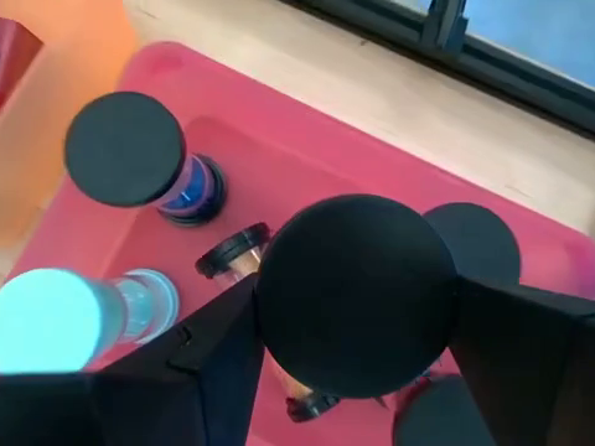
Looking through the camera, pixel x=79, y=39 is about 0.218 meters away.
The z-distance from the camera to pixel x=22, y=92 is 0.201 meters.
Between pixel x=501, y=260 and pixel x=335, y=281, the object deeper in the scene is pixel x=501, y=260.
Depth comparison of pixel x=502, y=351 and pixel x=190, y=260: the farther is pixel x=190, y=260.
